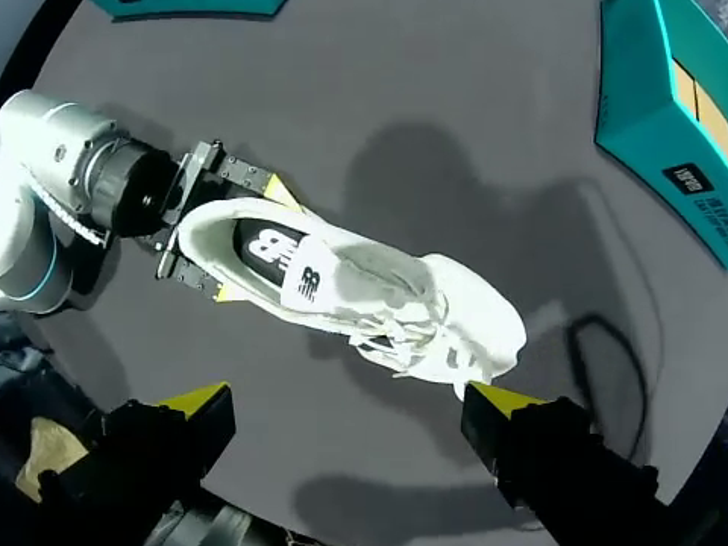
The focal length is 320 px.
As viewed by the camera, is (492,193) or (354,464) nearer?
(492,193)

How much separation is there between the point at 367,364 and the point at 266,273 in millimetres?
131

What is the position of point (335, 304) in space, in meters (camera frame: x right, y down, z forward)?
(-0.018, 0.020, 0.210)

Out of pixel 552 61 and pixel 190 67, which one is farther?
pixel 190 67

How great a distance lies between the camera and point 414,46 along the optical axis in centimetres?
28.2

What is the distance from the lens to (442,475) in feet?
1.013

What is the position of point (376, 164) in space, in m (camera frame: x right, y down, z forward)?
(0.013, -0.104, 0.295)

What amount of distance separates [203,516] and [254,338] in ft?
1.994

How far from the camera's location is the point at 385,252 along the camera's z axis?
21.8 centimetres

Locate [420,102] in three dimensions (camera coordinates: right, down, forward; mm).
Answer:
(59, -171, 287)

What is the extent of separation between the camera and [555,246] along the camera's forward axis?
0.939 ft

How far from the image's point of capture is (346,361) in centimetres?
30.8

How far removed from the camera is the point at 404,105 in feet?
0.947

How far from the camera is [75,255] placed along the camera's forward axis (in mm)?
327

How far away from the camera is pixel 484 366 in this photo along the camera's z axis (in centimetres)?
23.4

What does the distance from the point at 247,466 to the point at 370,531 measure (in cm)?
18.4

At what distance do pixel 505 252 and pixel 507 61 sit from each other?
21.7 cm

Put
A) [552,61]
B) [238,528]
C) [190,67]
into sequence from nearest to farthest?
1. [552,61]
2. [190,67]
3. [238,528]

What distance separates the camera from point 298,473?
0.320m

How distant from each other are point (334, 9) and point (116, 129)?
27.5 centimetres

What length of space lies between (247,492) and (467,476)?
277 millimetres

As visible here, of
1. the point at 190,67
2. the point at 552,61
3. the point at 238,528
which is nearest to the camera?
the point at 552,61
